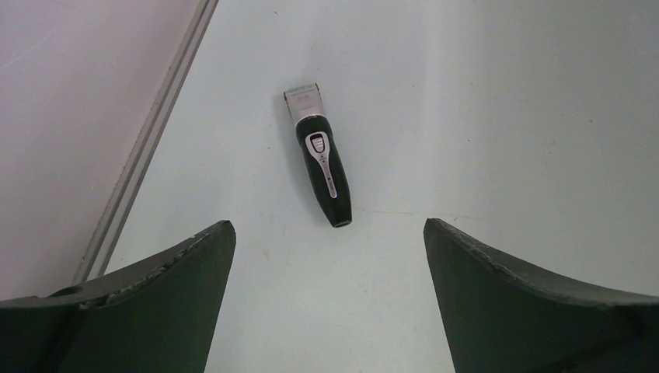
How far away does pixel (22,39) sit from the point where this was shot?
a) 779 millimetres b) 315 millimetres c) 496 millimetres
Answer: b) 315 millimetres
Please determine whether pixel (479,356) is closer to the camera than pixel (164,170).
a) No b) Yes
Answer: b) Yes
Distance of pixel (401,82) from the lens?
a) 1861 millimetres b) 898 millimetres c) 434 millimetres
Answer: c) 434 millimetres
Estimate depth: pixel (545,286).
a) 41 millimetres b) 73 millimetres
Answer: b) 73 millimetres
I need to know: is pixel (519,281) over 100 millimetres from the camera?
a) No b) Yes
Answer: a) No
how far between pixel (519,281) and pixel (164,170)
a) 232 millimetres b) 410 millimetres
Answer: b) 410 millimetres
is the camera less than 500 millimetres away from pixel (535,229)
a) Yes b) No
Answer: a) Yes
